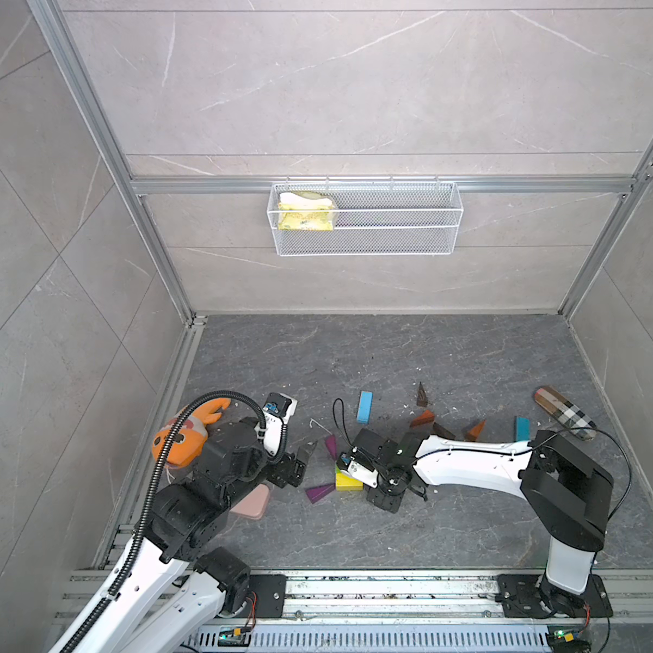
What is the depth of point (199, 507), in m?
0.49
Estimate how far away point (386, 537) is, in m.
0.82
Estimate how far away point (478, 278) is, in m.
1.17
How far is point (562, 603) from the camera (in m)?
0.64
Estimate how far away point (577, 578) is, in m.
0.60
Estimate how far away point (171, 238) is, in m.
1.07
